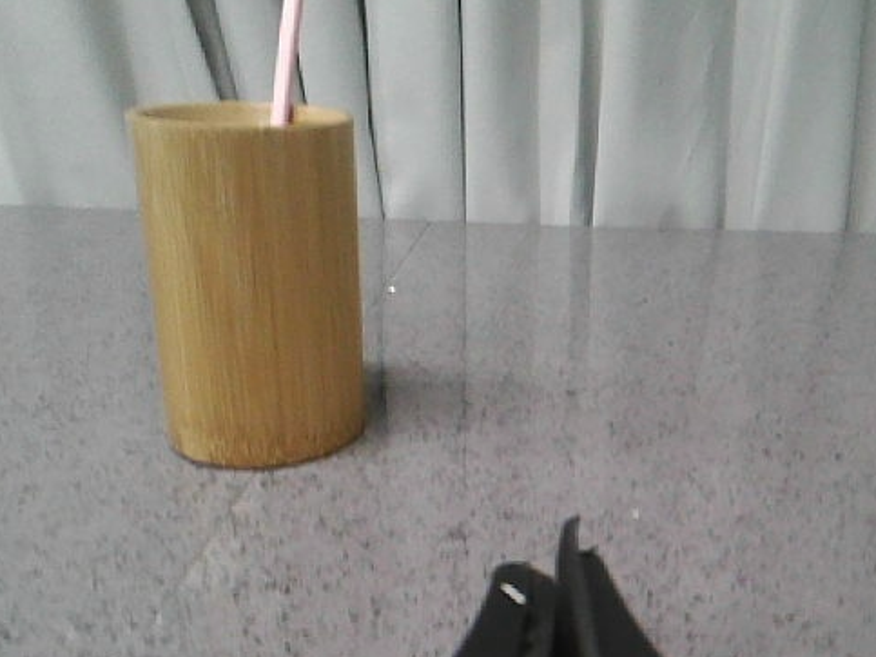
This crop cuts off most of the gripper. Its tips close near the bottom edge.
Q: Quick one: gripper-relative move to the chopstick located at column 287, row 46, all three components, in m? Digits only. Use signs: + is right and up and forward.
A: (-0.103, 0.071, 0.282)
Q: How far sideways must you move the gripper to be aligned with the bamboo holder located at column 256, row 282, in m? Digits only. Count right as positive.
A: -0.106
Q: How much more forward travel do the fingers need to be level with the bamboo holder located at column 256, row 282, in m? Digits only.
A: 0.219
